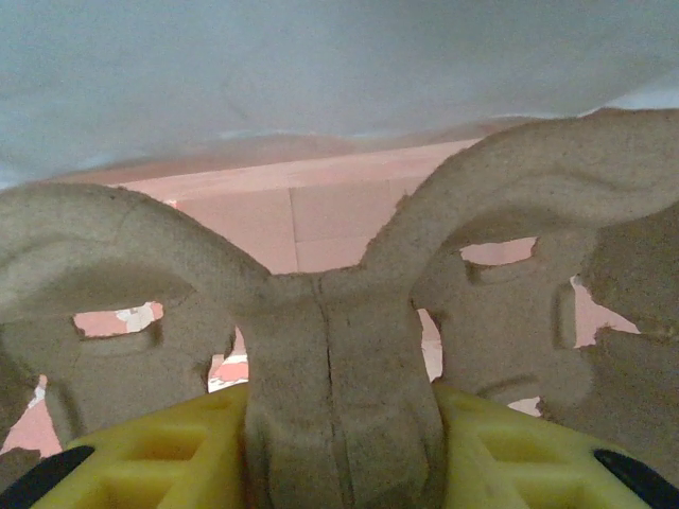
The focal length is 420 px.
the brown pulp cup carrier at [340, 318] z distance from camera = 0.07 m
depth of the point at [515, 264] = 0.09 m
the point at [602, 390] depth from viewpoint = 0.10 m
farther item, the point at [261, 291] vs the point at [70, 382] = the point at [70, 382]
